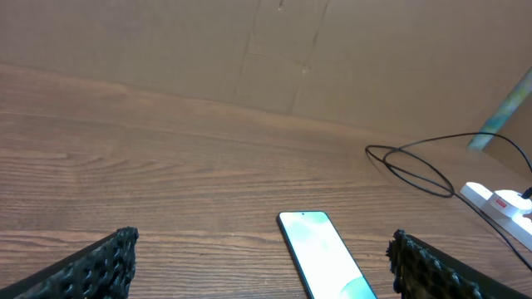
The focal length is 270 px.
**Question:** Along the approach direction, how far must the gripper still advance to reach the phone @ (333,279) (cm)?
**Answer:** Around 12.8 centimetres forward.

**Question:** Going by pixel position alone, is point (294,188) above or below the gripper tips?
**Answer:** In the image, point (294,188) is above the gripper tips.

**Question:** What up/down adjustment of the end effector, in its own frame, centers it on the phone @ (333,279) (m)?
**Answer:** It's 0.181 metres down.

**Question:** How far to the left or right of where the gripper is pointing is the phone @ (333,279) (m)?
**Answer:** Should be 0.073 metres right.

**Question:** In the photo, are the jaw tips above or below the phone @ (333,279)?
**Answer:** The jaw tips appear above the phone @ (333,279) in the photo.

